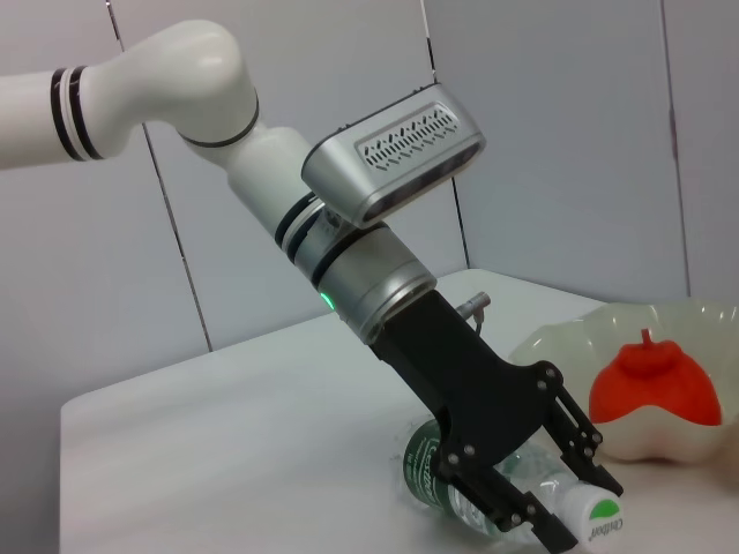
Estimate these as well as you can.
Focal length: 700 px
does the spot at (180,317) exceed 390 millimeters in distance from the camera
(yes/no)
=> yes
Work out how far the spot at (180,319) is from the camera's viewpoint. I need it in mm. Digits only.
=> 920
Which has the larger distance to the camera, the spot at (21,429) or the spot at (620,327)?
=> spot at (21,429)
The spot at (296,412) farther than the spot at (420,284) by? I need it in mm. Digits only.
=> 314
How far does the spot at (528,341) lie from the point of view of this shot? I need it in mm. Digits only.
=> 605
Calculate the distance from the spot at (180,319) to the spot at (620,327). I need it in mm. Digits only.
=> 558
